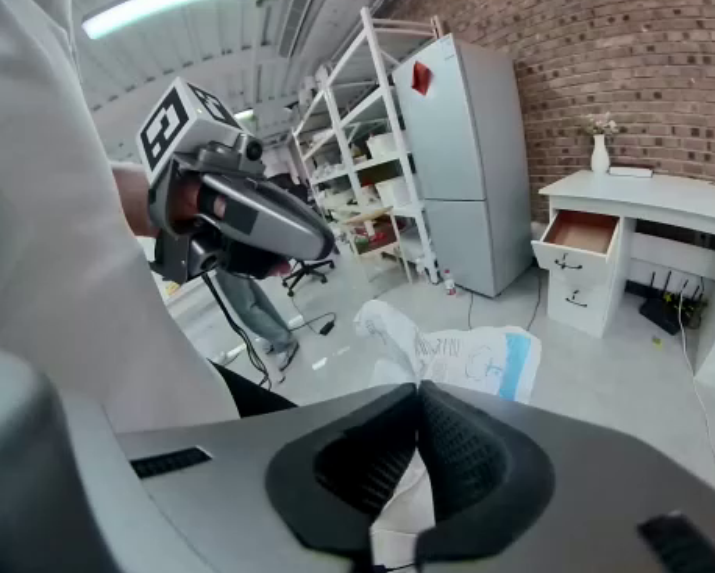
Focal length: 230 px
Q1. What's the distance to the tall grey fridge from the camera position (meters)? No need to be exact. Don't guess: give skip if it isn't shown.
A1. About 1.1m

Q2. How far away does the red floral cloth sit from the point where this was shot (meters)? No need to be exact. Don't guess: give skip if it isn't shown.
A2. skip

